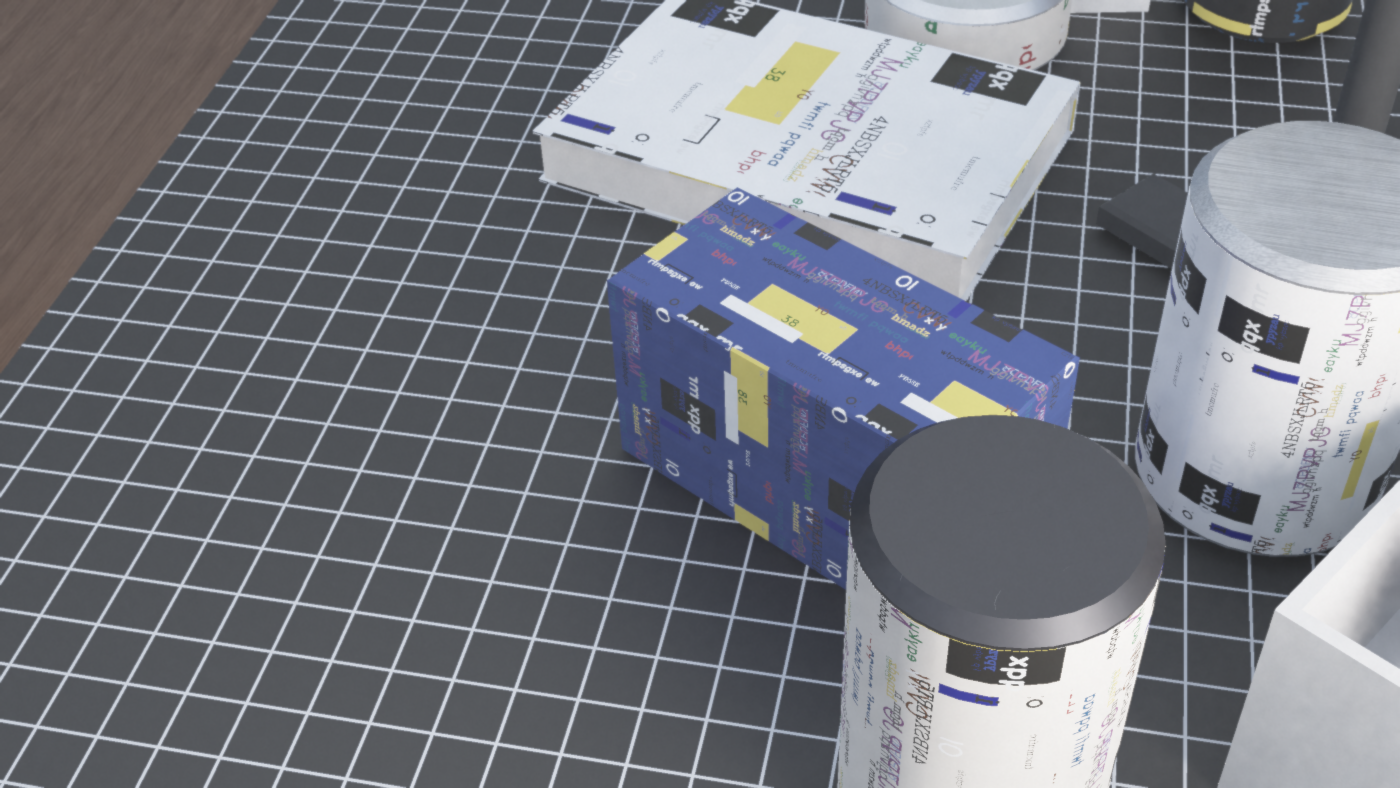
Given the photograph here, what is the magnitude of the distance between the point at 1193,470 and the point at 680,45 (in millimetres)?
288

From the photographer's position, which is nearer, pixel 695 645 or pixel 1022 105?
pixel 695 645

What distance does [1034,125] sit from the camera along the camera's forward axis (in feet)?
2.040

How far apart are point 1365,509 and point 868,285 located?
0.160 m

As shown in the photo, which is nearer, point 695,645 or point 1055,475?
point 1055,475

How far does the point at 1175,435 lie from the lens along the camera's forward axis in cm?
48.7

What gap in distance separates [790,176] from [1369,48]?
0.655ft

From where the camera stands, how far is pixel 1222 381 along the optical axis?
0.460m

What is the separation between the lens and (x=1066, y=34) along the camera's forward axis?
2.284ft

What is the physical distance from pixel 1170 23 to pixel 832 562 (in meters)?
0.345

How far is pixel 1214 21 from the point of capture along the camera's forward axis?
0.699 meters

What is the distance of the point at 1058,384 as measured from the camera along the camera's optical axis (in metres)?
0.455

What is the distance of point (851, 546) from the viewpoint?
35.4 cm

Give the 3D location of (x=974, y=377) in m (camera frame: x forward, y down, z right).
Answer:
(0.453, -0.004, 0.075)

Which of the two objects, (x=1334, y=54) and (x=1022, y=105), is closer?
(x=1022, y=105)

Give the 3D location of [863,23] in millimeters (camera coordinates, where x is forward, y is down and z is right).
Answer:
(721, -160, 71)

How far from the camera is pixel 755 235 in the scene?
50.1 centimetres
